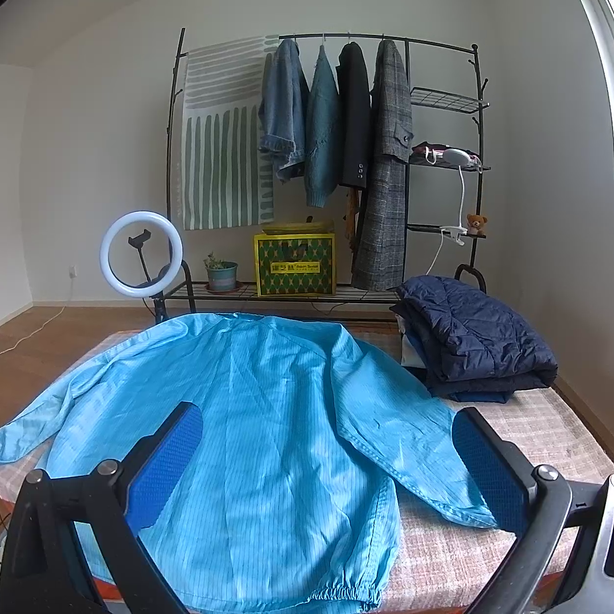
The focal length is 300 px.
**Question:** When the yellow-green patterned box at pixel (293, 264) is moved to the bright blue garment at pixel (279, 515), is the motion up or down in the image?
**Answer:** down

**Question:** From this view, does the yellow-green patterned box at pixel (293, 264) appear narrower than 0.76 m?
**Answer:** Yep

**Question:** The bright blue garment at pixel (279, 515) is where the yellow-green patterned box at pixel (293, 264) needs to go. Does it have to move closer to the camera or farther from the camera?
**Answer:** closer

